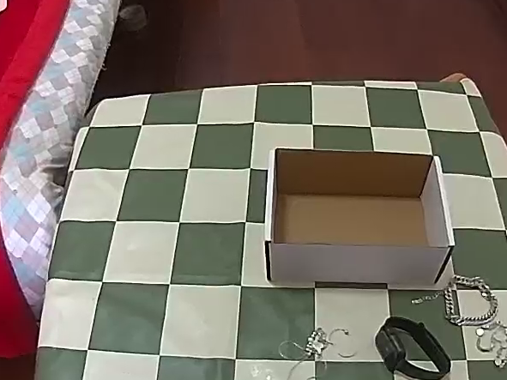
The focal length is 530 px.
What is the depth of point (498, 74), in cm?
139.2
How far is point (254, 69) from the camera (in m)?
1.398
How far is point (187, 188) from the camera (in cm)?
60.3
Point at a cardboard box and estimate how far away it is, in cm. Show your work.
Pixel: (347, 218)
Endpoints: (358, 284), (361, 151)
Size in the image = sqrt((361 - 358)**2 + (284 - 151)**2) = 133 px
Actual size ~ 14.1 cm
Distance from the camera = focal length * actual size / size in the image = 530 * 14.1 / 133 = 56.2 cm
